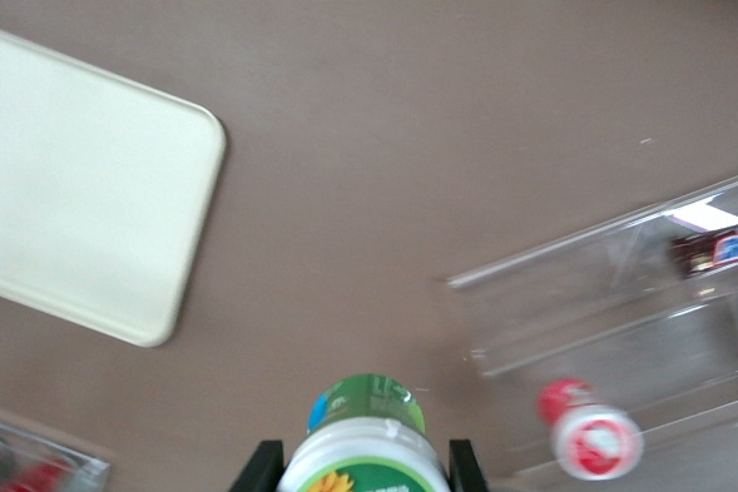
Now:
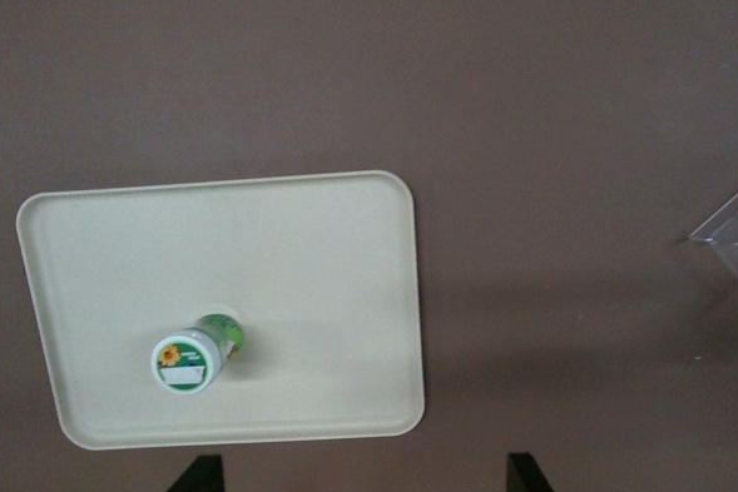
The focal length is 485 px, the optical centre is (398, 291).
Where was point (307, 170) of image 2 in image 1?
[148, 82]
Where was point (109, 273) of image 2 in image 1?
out of view
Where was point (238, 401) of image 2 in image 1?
[13, 257]
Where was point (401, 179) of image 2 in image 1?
[223, 124]
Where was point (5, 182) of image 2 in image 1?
out of view
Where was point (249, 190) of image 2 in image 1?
[93, 78]
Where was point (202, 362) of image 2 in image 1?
out of view
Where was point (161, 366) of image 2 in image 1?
out of view
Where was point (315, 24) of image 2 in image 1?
out of view
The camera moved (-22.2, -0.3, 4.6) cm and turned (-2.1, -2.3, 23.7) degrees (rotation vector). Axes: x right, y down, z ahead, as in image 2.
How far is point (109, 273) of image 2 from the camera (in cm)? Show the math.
In image 1: out of view, so can't triangulate
Depth ≈ 47.7 cm
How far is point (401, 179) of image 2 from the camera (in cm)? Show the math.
In image 1: (223, 124)
Lens distortion: small
Without the rotation = (223, 124) rotated by (2.1, 2.3, -23.7) degrees = (187, 188)
Shift in x = 187 − 401 = -214 px
Pixels from centre = 187 − 398 = -211 px
Depth = (focal length × move right − pixels from centre × move ahead) ÷ shift = (485 × (-22.2) − (-211) × 4.6) ÷ (-214) = (-10767 − (-970.6)) ÷ (-214) = -9796.4 ÷ (-214) = 45.8 cm
